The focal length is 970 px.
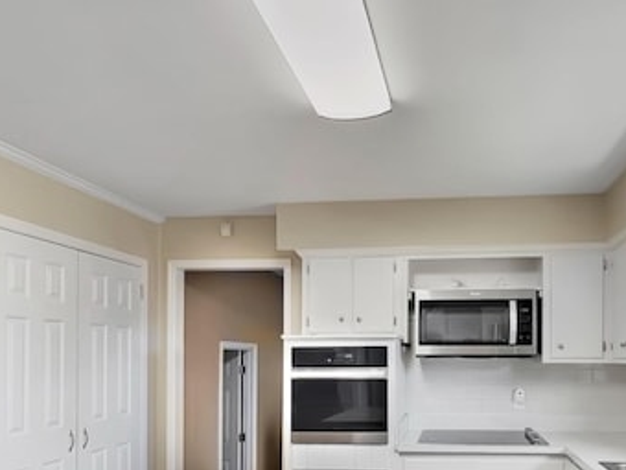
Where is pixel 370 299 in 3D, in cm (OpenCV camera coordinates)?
(36, 40, 615)

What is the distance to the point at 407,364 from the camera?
6.47 m

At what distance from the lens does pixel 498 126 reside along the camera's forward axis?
4.17 m

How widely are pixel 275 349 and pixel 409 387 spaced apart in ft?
7.50

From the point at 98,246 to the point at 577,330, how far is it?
288cm

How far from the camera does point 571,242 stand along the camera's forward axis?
6.02m

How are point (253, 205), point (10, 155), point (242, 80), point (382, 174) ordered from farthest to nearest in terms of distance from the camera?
point (253, 205) → point (382, 174) → point (10, 155) → point (242, 80)

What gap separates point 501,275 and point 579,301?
0.56 metres

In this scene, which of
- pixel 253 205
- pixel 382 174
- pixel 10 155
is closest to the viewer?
pixel 10 155

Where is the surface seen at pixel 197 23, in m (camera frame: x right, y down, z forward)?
(-0.32, -0.60, 2.74)

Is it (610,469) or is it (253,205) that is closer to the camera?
(610,469)

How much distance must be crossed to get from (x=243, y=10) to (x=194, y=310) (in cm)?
513

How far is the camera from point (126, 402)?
19.9 feet

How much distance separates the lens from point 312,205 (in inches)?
245

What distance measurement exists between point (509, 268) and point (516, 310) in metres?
0.44

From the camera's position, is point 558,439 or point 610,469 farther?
point 558,439

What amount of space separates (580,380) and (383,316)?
1312 millimetres

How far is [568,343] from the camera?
5.98 meters

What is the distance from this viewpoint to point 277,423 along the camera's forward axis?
871 cm

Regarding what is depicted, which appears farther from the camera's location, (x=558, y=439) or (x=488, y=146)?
(x=558, y=439)

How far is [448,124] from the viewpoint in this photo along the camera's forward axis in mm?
4112

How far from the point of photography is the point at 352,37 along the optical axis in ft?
9.11

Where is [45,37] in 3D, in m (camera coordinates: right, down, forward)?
(-0.79, -0.58, 2.83)
